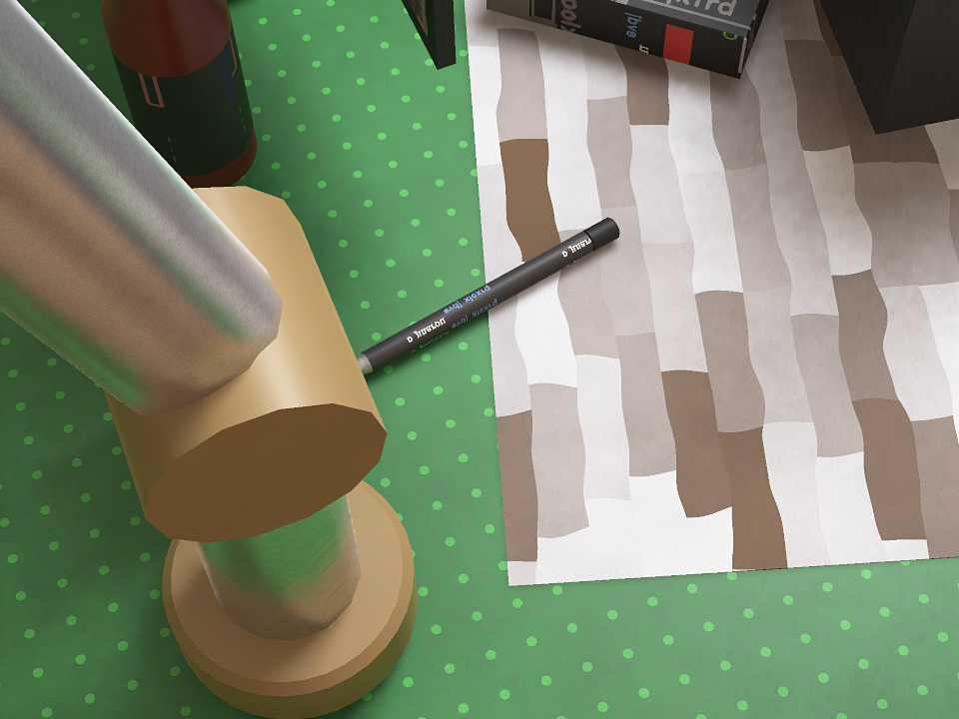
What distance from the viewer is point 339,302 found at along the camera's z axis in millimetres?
755

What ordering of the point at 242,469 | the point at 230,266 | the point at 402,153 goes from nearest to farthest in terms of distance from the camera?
the point at 230,266 → the point at 242,469 → the point at 402,153

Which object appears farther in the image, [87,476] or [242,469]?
[87,476]

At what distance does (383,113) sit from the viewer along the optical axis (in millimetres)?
805

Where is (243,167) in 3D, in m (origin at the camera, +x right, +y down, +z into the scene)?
(-0.106, -0.086, 0.784)

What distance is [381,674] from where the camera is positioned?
0.661 meters

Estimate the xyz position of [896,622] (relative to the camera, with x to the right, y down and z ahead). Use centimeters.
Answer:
(16.2, 10.2, 67.9)

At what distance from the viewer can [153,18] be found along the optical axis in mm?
690

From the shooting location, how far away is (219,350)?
0.463m

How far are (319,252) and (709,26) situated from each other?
203 mm

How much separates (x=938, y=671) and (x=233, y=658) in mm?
267

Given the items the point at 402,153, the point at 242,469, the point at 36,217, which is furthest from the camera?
the point at 402,153

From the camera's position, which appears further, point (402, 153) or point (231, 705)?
point (402, 153)

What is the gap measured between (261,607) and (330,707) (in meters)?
0.063

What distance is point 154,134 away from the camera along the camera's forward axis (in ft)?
2.459

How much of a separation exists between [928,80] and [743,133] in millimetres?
84

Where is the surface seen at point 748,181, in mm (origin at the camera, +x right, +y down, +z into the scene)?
(120, -80, 781)

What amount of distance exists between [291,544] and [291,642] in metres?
0.082

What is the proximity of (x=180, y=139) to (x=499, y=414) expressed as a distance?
18.1 centimetres

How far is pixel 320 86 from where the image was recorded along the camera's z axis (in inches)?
32.00

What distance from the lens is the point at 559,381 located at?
73.3 centimetres

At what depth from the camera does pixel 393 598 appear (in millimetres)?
650

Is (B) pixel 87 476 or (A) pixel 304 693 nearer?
(A) pixel 304 693
